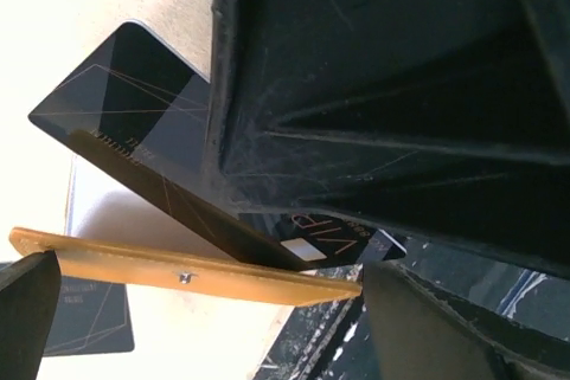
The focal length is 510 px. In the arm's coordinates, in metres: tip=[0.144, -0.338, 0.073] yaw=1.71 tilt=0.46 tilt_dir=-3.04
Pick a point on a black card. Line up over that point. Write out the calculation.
Black card: pixel (93, 329)
Going straight down, the gripper lands at: (211, 177)
Error right in the image ≈ -0.056 m
Error up in the image ≈ -0.076 m
Image right, in the arm's axes = (cos(yaw), sin(yaw)) = (cos(1.71), sin(1.71)) = (-0.139, 0.990)
Image up, in the arm's axes = (-sin(yaw), cos(yaw)) = (-0.990, -0.139)
Move = error right × image right + error up × image up = -0.056 × (-0.139, 0.990) + (-0.076) × (-0.990, -0.139) = (0.083, -0.045) m
Goal = tip + move = (0.144, -0.338) + (0.083, -0.045) = (0.227, -0.383) m
Distance to move = √(0.083² + (-0.045)²) = 0.094 m
Lined up to begin with (within 0.02 m)? 0.094 ≥ 0.02, so no
